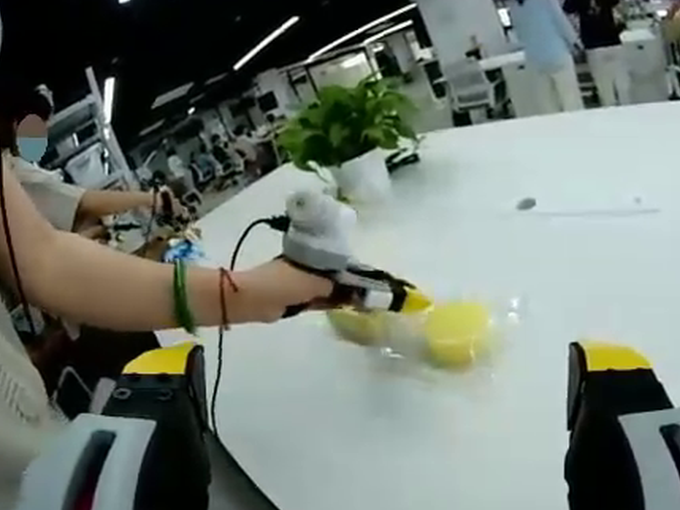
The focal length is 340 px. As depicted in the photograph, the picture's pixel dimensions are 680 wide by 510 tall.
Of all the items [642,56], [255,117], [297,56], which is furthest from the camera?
[255,117]

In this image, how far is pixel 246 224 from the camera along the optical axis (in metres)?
1.254

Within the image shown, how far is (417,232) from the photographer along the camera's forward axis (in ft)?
2.124

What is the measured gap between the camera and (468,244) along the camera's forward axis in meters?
0.532

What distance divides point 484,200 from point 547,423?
0.489 meters

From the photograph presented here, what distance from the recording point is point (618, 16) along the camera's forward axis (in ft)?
4.534

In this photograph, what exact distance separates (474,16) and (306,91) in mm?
3190

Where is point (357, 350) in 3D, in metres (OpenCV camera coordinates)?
(0.021, 0.133, 0.449)

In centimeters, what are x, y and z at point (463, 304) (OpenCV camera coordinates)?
(14.4, 6.2, 37.5)

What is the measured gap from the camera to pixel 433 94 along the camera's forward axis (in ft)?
14.220

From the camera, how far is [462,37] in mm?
4281

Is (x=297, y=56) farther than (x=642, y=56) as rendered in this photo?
Yes

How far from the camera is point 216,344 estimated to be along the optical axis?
2.018 ft

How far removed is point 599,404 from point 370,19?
6015 millimetres

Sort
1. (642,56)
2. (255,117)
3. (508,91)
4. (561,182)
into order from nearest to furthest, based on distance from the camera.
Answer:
(561,182) < (642,56) < (508,91) < (255,117)

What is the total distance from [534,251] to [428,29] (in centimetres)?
550.2

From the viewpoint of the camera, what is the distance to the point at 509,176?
2.162 ft

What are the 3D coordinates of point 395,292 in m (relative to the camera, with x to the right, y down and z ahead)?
(0.061, 0.042, 0.369)

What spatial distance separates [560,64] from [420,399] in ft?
8.705

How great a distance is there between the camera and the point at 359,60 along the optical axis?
4.976 meters

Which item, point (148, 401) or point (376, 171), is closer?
point (148, 401)

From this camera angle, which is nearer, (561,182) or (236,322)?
(236,322)

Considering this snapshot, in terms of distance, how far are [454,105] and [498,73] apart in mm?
743
